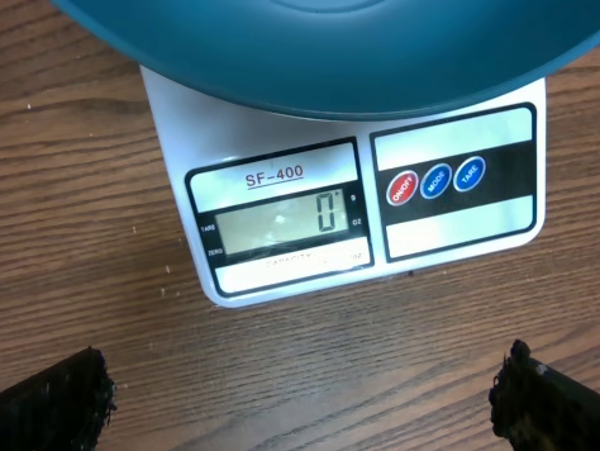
Teleop check — nudging the hand 0.2 meters forward, would it still be short of the white scale at pixel (325,204)? -> no
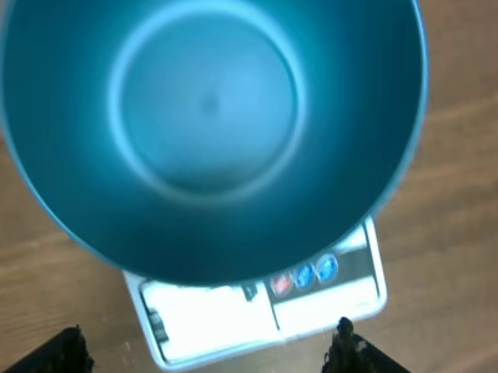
Teleop check — nudging the hand 0.4 meters forward, would it still be short of the bright blue bowl at pixel (212,107)? -> no
